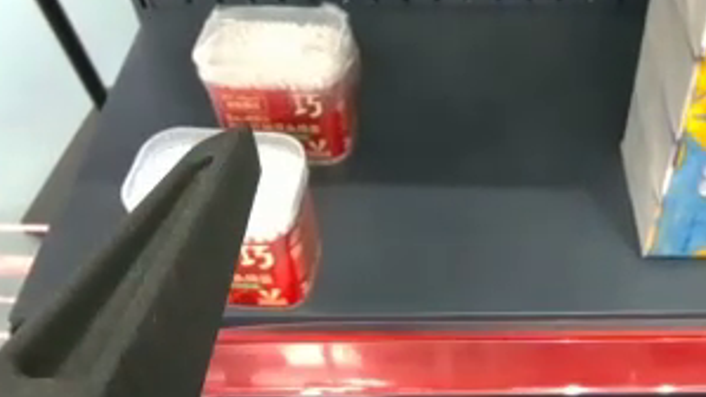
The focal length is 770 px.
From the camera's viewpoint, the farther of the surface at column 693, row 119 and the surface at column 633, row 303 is the surface at column 633, row 303.
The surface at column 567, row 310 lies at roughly 0.43 metres from the camera.
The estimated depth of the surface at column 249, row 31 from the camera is 0.49 metres.
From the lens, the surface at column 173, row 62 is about 0.62 metres away.
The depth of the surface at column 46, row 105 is 1.37 metres.
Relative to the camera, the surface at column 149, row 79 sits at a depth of 0.61 metres.
